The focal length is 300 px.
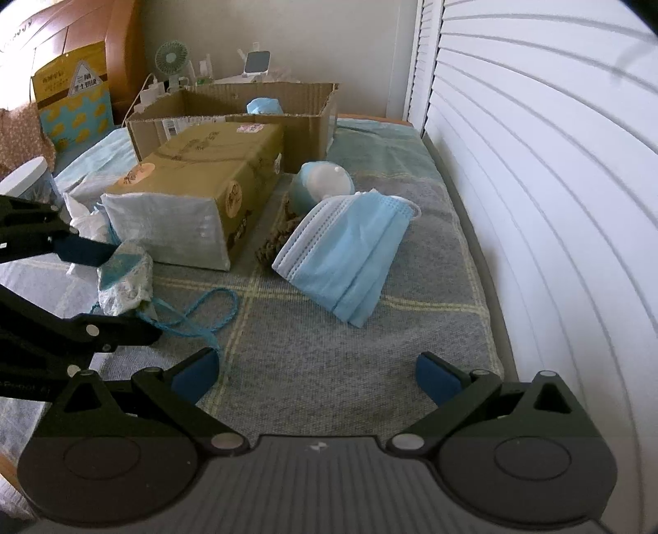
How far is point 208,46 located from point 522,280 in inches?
43.12

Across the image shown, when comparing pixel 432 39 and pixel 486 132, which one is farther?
pixel 432 39

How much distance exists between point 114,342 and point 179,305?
0.178ft

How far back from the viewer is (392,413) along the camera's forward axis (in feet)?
0.449

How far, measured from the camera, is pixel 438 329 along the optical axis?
0.171 metres

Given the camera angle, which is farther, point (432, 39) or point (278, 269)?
point (432, 39)

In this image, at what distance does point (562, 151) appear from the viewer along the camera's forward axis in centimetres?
12.1

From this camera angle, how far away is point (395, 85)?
80.1 centimetres

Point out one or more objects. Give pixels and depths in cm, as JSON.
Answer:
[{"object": "louvered shutter", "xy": [535, 205], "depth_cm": 15.6}]

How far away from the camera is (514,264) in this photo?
0.179 m

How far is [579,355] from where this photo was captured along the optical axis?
103 millimetres

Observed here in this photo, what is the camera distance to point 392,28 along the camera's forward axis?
2.199 feet

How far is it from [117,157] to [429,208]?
423 millimetres

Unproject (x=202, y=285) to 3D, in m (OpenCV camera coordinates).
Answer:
(-0.076, 0.002, 0.191)

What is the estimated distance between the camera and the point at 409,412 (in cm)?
13.7

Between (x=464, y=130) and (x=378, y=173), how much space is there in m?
0.116

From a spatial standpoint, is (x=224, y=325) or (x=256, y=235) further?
(x=256, y=235)

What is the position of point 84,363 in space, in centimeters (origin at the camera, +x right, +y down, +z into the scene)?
(-10.7, 3.7, 10.7)
